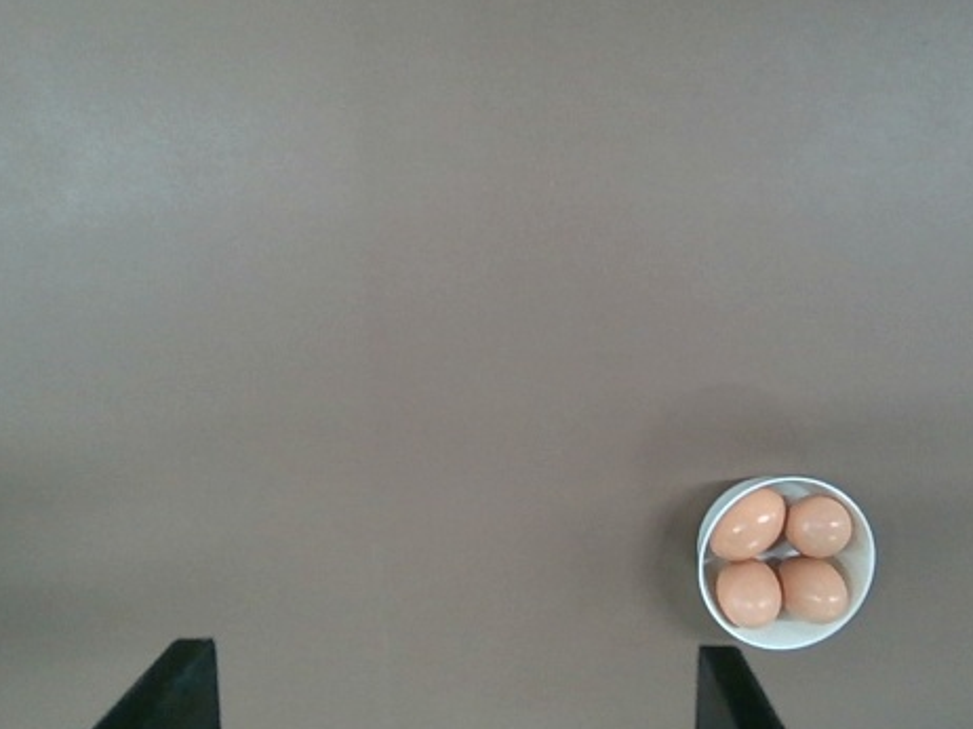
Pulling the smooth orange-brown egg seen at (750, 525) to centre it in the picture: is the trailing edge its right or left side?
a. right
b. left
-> a
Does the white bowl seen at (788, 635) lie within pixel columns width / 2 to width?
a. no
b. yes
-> b
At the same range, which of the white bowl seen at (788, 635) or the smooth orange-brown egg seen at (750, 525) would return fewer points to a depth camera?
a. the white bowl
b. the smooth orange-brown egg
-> b
